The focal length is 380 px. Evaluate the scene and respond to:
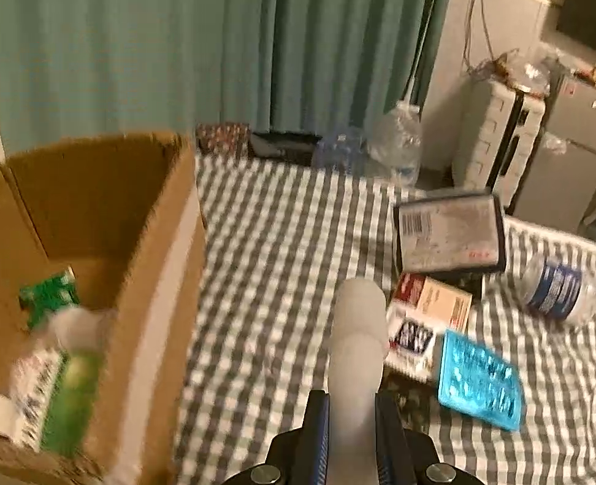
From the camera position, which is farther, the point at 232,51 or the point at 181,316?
the point at 232,51

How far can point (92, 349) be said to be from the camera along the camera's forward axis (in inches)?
9.89

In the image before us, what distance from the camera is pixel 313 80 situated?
1899 millimetres

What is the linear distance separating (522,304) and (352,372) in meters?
0.325

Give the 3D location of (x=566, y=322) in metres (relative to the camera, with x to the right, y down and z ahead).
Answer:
(0.287, 0.076, 0.324)

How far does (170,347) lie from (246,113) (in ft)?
6.149

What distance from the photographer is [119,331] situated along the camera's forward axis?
0.500ft

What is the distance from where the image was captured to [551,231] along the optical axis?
1.506 ft

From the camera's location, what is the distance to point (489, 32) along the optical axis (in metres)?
1.458

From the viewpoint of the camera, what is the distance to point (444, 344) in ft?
0.884

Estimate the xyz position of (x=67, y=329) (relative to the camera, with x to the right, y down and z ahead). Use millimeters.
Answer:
(-188, 60, 258)

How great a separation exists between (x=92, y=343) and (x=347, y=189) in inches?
13.13

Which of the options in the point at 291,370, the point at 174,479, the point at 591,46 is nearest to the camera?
the point at 174,479

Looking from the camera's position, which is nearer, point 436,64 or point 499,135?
point 499,135

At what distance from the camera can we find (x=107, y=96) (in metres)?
0.856

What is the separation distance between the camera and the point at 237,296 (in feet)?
1.146

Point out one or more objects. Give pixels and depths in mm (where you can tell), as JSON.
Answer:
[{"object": "grey checked bedspread", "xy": [271, 255], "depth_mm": 388}, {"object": "white tube", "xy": [354, 377], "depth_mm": 118}, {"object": "part-filled brown cardboard box", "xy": [75, 230], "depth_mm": 346}, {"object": "clear bottle", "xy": [557, 285]}]

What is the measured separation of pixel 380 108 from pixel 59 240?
5.974 ft
